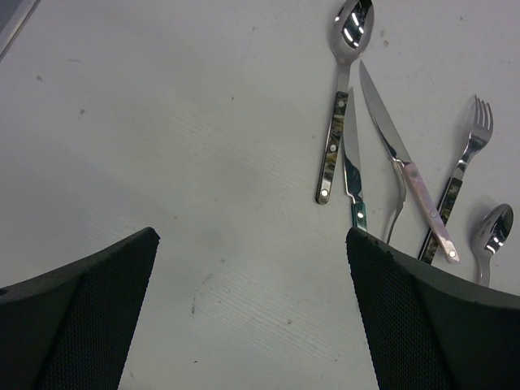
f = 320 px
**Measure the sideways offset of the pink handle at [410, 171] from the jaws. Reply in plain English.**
16.1 centimetres to the right, approximately.

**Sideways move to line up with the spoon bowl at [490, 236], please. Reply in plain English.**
About 24.8 centimetres to the right.

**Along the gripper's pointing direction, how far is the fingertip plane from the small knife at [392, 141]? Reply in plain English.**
18.6 centimetres forward.

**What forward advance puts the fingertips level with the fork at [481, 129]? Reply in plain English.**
Around 19.4 centimetres forward.

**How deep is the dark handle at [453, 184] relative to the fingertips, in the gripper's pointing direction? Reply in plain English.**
Around 15.3 centimetres forward.

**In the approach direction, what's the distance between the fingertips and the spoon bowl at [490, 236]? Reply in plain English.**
Close to 10.9 centimetres.

